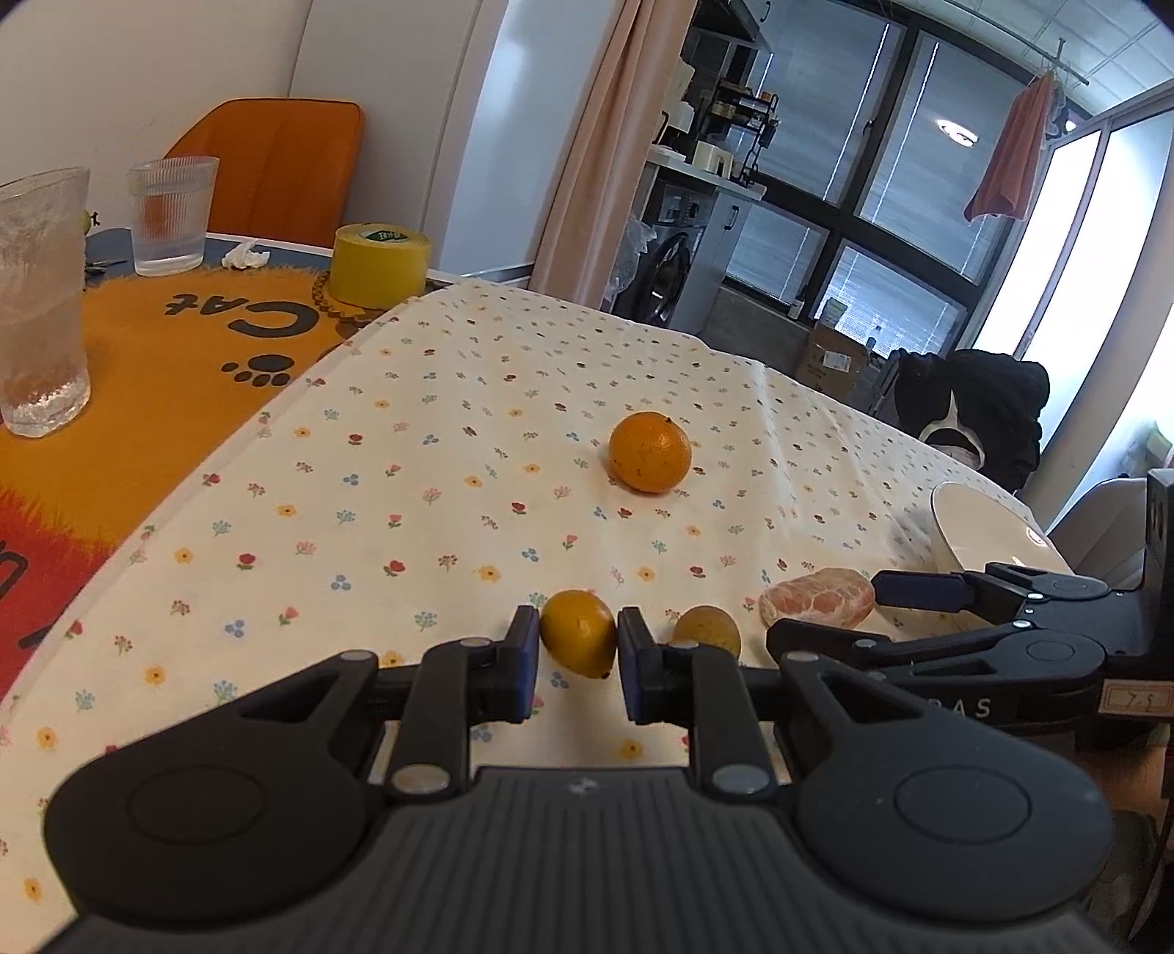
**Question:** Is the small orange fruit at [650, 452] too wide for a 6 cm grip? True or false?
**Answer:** False

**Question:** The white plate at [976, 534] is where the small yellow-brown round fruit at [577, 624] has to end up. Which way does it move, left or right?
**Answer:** right

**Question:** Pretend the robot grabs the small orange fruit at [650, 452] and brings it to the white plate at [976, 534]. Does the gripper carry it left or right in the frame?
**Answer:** right

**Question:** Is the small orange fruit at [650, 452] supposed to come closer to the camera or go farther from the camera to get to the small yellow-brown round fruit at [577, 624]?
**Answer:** closer

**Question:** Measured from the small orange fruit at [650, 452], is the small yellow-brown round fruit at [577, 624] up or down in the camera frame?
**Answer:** down

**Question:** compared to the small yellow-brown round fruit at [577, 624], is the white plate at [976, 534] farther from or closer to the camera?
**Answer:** farther

